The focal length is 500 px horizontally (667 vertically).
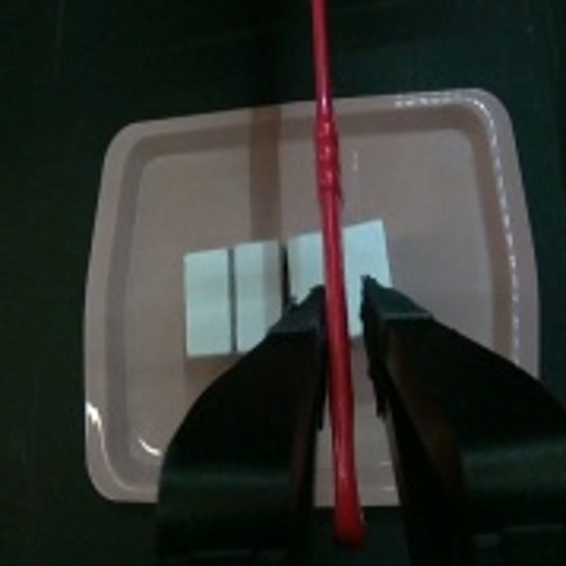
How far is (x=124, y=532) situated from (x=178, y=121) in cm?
15.8

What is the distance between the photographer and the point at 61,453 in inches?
10.27

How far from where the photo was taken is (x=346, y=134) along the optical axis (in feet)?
0.85

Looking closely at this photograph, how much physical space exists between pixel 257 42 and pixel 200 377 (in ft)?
0.47

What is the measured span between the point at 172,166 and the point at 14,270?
9.8 cm

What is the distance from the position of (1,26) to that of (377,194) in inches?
9.78

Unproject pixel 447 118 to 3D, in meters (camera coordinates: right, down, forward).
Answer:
(0.085, -0.064, 0.248)

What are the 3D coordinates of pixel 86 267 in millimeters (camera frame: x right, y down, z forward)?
(-105, -7, 276)

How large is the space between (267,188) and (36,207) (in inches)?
5.25

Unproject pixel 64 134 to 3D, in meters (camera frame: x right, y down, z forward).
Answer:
(-0.126, -0.065, 0.293)

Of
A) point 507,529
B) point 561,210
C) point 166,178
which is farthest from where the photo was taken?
point 166,178

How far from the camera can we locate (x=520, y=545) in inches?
2.71

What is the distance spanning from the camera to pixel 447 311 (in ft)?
0.77

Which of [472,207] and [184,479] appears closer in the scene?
[184,479]

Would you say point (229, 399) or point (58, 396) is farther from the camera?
point (58, 396)

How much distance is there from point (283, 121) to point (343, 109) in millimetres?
32

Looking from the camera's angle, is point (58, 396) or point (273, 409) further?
point (58, 396)

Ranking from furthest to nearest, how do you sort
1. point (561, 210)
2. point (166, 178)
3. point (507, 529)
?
1. point (166, 178)
2. point (561, 210)
3. point (507, 529)

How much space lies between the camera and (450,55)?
0.26m

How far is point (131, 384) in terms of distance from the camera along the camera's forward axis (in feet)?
0.85

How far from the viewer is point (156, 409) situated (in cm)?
25.4

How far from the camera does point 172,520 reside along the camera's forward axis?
7.3 centimetres

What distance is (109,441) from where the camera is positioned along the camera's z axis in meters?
0.25
